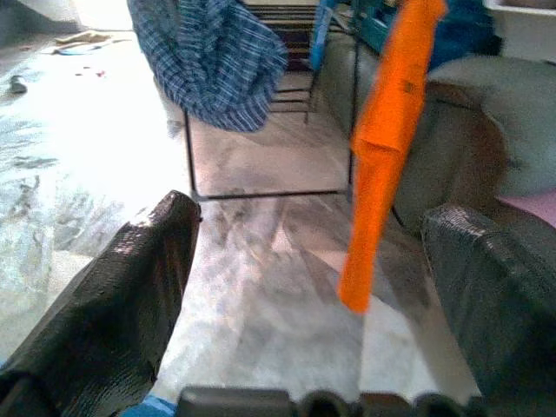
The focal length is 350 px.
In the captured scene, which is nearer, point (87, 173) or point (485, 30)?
point (485, 30)

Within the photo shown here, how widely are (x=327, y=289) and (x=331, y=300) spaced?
34 millimetres

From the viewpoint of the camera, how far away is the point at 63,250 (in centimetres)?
102.7

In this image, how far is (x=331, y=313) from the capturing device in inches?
35.53

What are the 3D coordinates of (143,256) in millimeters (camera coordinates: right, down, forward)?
(-25, 10, 67)

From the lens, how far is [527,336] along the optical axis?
2.45 inches

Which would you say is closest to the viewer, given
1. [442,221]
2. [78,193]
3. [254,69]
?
[442,221]

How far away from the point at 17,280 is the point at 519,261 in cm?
116.3

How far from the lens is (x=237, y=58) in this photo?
528mm

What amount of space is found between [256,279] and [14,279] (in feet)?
2.123

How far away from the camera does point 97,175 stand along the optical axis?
4.273 feet

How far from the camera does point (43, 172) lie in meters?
1.306

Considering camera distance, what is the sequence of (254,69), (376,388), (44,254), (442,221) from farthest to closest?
(44,254)
(376,388)
(254,69)
(442,221)

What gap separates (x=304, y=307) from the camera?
2.995 feet

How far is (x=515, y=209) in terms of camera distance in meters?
0.611

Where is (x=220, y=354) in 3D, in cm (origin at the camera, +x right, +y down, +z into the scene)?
(-13.1, 35.0, 81.4)

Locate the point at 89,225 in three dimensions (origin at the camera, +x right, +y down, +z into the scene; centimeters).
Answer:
(-58.9, 7.0, 110.7)

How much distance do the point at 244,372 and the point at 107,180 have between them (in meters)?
0.867

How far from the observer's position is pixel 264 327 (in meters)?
0.868

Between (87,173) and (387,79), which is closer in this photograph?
(387,79)

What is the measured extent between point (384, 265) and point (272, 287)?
0.334 metres

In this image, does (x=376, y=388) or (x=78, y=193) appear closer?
(x=376, y=388)

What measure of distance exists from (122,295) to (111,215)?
1199 mm
